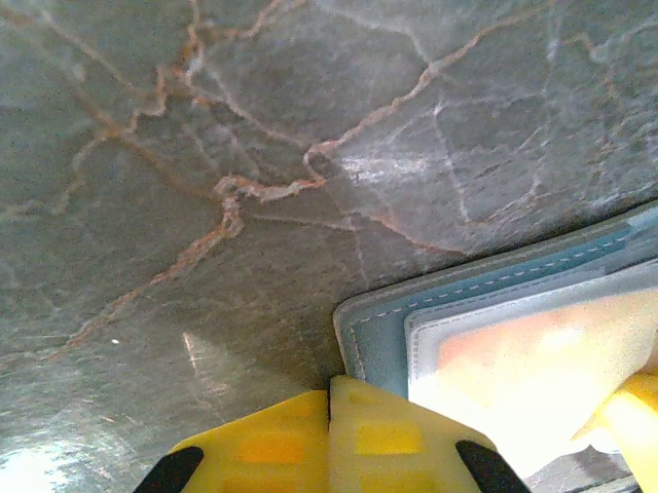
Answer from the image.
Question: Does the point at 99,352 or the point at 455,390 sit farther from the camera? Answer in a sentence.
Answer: Of the two, the point at 99,352 and the point at 455,390, the farther is the point at 455,390.

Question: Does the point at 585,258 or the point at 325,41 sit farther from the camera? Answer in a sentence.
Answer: Of the two, the point at 585,258 and the point at 325,41, the farther is the point at 585,258.

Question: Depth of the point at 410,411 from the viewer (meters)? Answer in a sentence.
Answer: Relative to the camera, the point at 410,411 sits at a depth of 0.074 meters.

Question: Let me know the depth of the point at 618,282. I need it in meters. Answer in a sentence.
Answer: The z-distance from the camera to the point at 618,282 is 0.082 meters.

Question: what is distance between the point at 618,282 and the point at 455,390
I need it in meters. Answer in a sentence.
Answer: Taking depth into account, the point at 618,282 and the point at 455,390 are 0.041 meters apart.

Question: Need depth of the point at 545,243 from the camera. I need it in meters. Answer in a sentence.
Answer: Along the camera's viewing axis, the point at 545,243 is 0.077 meters out.

